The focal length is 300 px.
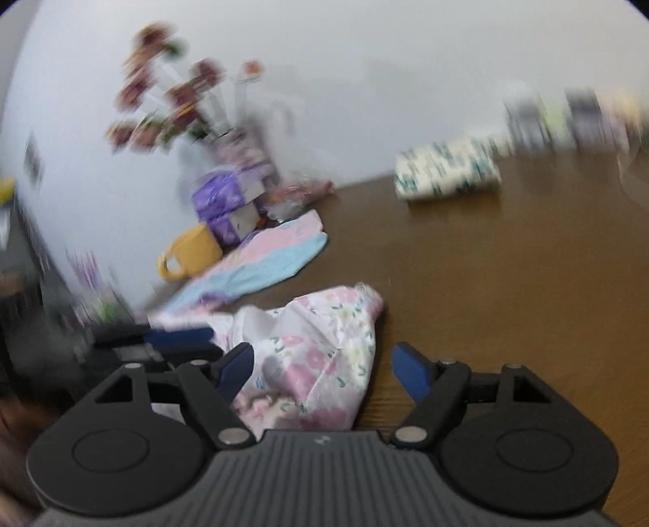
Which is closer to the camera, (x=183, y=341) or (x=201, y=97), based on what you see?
(x=183, y=341)

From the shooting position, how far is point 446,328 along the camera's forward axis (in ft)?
0.703

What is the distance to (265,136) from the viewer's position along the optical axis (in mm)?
735

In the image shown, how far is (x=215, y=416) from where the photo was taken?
0.062m

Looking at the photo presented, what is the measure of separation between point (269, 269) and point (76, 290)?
7.735ft

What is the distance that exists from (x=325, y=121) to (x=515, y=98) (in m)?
0.439

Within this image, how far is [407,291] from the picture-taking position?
0.272 metres

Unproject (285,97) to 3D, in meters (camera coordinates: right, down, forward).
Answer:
(-0.099, -0.441, 0.656)

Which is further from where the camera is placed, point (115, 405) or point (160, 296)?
point (160, 296)

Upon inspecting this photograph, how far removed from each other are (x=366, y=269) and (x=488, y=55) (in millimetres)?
556

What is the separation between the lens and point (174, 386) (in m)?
0.077

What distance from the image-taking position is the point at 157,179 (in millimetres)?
951

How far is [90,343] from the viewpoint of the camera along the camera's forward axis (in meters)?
0.187

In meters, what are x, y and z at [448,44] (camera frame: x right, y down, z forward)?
(0.258, -0.487, 0.463)

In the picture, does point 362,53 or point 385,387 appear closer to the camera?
point 385,387

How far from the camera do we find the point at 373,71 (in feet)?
1.830

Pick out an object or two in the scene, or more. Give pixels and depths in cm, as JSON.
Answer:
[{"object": "yellow mug", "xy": [191, 251], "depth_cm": 57.0}]

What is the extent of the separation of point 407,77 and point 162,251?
1125 mm
